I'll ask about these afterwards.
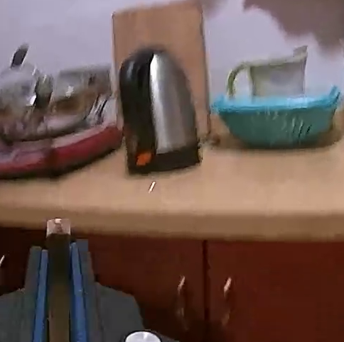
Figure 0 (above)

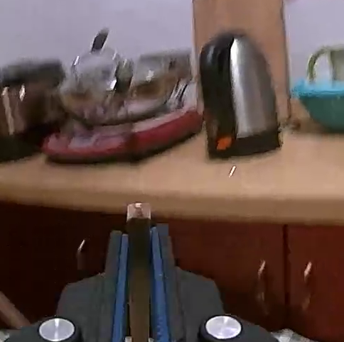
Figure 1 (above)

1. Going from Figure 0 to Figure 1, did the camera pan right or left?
Left.
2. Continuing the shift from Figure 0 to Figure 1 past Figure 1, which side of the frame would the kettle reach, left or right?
Right.
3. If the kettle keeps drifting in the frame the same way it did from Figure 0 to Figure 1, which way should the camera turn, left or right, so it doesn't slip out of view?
Right.
